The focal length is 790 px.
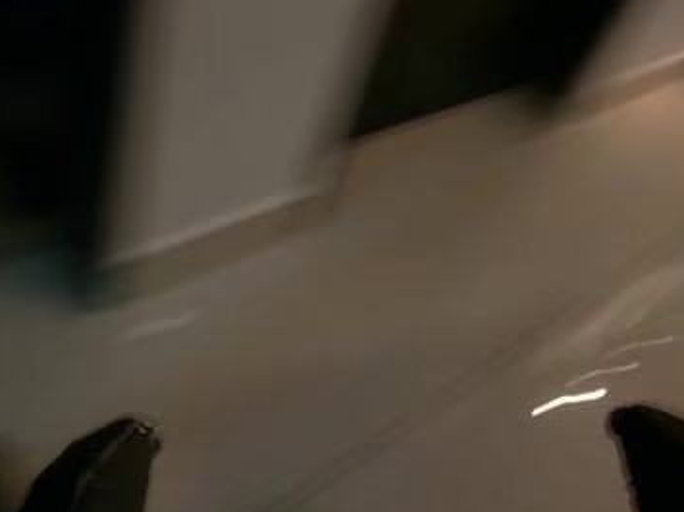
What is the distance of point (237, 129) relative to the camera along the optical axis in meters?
0.939

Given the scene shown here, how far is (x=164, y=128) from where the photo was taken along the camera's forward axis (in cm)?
87.7

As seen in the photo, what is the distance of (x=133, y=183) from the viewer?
908 millimetres

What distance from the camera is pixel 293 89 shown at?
948mm

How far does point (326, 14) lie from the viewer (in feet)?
2.954

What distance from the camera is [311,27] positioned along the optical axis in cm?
89.9

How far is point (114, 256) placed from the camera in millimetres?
972

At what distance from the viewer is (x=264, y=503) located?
2.860 ft

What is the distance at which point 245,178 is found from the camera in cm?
101.1
